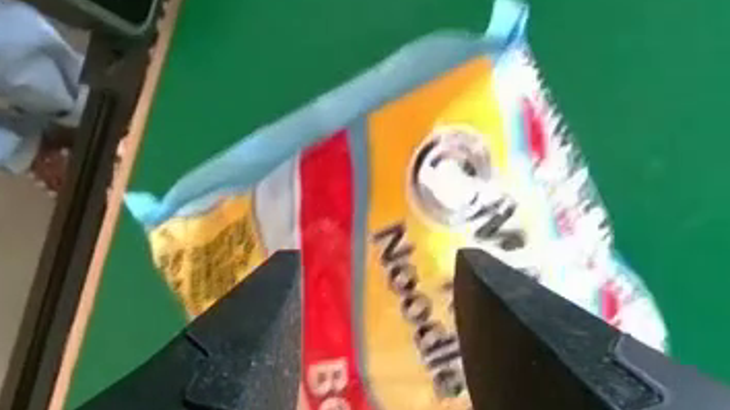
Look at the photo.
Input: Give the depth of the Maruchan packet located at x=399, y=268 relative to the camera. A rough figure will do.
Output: Maybe 15 cm.
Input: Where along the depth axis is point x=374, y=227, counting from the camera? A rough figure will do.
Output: Roughly 16 cm.
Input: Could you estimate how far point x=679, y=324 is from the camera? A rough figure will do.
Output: About 18 cm from the camera.
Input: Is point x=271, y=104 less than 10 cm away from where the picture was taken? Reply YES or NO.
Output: NO
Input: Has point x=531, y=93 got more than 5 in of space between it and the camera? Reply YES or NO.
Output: YES
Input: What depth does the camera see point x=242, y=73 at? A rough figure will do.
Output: Around 22 cm.
